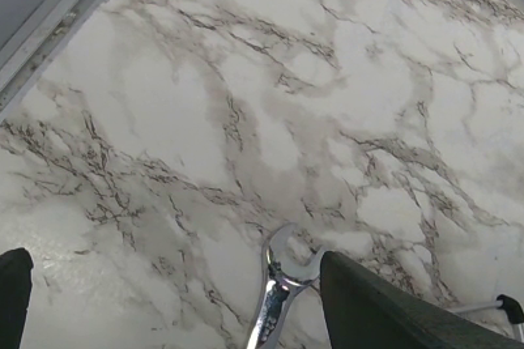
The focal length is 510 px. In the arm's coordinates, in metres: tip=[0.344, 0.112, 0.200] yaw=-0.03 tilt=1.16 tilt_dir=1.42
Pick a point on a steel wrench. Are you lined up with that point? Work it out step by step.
Steel wrench: pixel (262, 336)
Where the gripper would land if lowered vertically: (111, 304)
Offset right in the image ≈ 0.100 m
Offset up in the image ≈ -0.019 m
Image right, in the arm's axes = (cos(yaw), sin(yaw)) = (cos(-0.03), sin(-0.03)) = (1.000, -0.030)
Image up, in the arm's axes = (-sin(yaw), cos(yaw)) = (0.030, 1.000)
Move = offset right · image right + offset up · image up = 0.100 · (1.000, -0.030) + (-0.019) · (0.030, 1.000) = (0.099, -0.022) m
Target = tip + move = (0.344, 0.112) + (0.099, -0.022) = (0.443, 0.090) m
Length of the move = √(0.099² + (-0.022)²) = 0.101 m
Lined up (within 0.02 m)? 0.101 ≥ 0.02, so no
